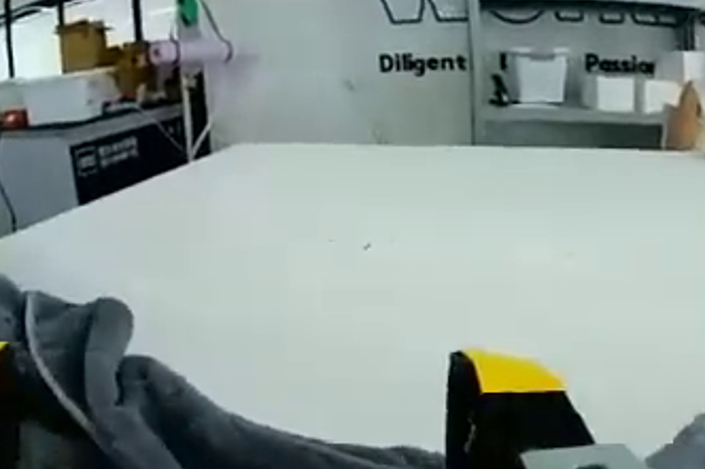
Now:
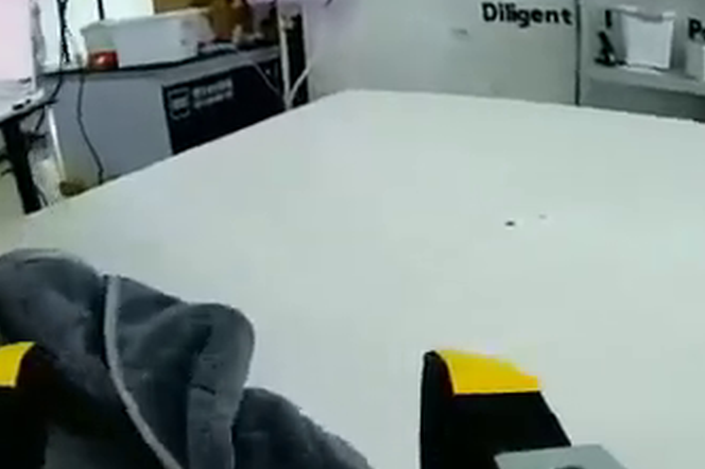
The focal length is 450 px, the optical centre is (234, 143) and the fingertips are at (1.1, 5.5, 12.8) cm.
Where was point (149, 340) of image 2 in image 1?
[55, 332]
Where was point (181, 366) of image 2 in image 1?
[77, 351]
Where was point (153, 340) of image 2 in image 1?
[61, 330]
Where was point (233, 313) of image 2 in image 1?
[115, 305]
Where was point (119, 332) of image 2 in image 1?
[36, 330]
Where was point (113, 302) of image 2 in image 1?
[31, 310]
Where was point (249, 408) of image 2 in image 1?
[129, 377]
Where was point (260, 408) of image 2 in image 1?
[136, 373]
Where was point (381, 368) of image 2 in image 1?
[274, 360]
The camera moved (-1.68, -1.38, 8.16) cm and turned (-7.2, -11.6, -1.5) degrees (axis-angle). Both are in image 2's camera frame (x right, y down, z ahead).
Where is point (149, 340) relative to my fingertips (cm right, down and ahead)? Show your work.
Match in image 1: (55, 332)
Lens distortion: too large to triangulate
Estimated depth ≈ 19.5 cm
Right of the camera ≈ -4.0 cm
Down from the camera ≈ 9.3 cm
Offset = (right, down, depth) - fingertips = (-4.0, 9.3, 19.5) - (1.1, 5.5, 12.8) = (-5.1, 3.8, 6.7) cm
Between the fingers? no
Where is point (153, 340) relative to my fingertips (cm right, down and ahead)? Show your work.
Match in image 1: (61, 330)
Lens distortion: too large to triangulate
Estimated depth ≈ 19.4 cm
Right of the camera ≈ -3.8 cm
Down from the camera ≈ 9.2 cm
Offset = (right, down, depth) - fingertips = (-3.8, 9.2, 19.4) - (1.1, 5.5, 12.8) = (-4.9, 3.7, 6.6) cm
Between the fingers? no
